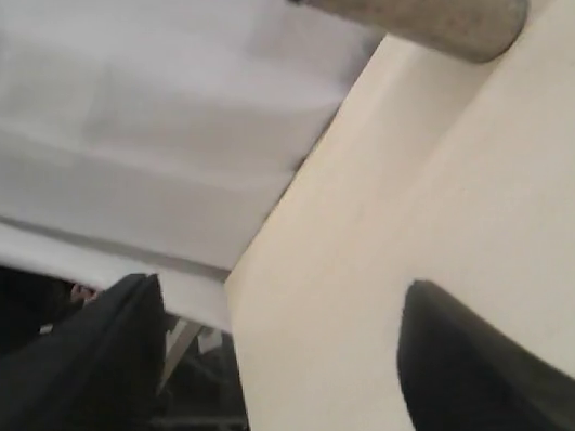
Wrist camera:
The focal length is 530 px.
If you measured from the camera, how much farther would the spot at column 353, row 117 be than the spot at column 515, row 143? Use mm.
179

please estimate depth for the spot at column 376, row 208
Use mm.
454

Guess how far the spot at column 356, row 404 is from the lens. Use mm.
419

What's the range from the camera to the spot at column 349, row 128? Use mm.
521

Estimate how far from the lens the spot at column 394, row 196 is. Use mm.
435

